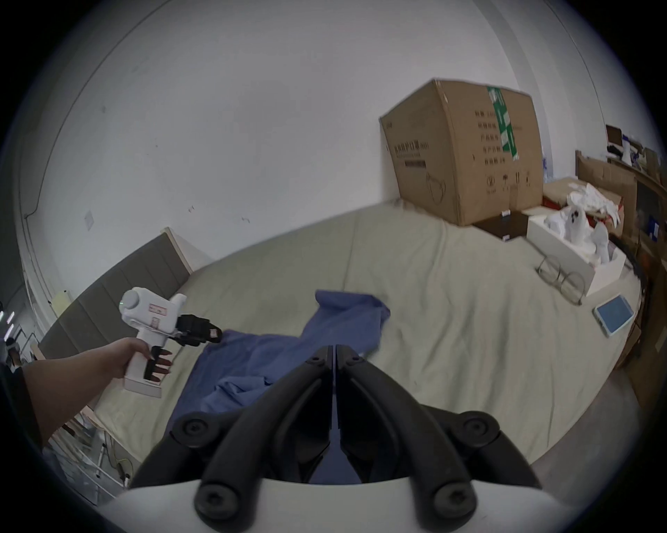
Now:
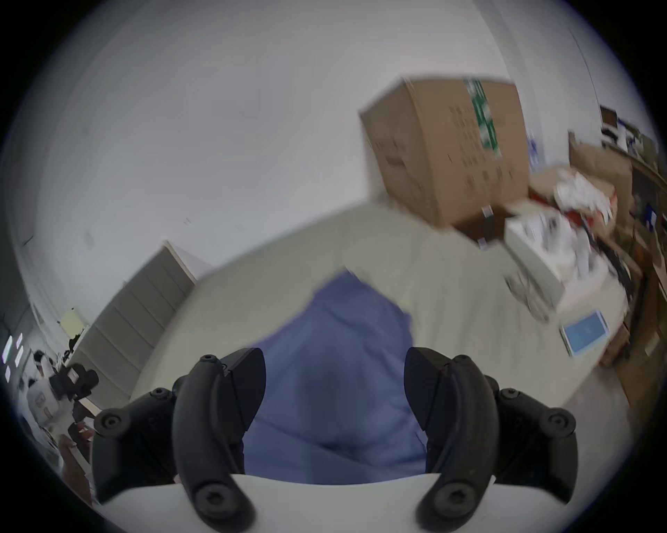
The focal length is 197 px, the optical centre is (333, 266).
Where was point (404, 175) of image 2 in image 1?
[423, 175]
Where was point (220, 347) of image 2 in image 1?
hidden
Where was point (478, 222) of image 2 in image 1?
[497, 220]
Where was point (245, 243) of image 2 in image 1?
[250, 238]
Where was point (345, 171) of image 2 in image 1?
[360, 172]
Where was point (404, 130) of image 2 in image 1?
[428, 128]
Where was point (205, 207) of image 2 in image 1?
[213, 195]
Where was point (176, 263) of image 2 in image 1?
[174, 251]
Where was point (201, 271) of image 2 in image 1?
[198, 262]
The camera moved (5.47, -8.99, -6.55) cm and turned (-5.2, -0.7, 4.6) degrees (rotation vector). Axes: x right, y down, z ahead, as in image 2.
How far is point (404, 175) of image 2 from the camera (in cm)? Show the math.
Same point in image 1: (423, 175)
Lens distortion: too large to triangulate
Depth ≈ 73.6 cm
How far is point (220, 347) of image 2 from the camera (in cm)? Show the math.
Same point in image 1: hidden, so can't triangulate
Depth ≈ 55.4 cm
